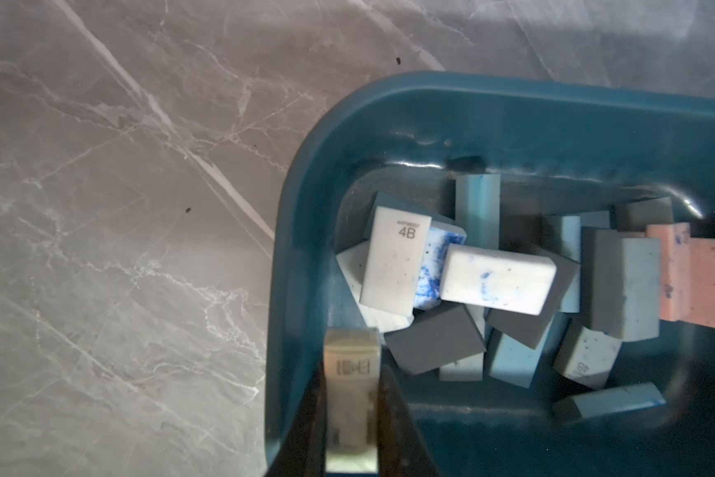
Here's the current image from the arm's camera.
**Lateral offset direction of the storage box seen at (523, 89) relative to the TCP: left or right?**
right

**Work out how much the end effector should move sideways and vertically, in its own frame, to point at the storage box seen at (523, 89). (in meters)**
right by 0.056 m, up by 0.084 m

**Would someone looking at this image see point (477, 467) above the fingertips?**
no

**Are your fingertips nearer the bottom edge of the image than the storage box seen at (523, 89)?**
yes

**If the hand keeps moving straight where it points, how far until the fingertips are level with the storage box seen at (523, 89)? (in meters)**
0.037 m

